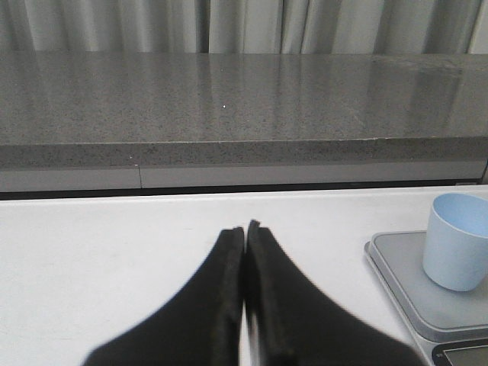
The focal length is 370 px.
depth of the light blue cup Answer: ~372 millimetres
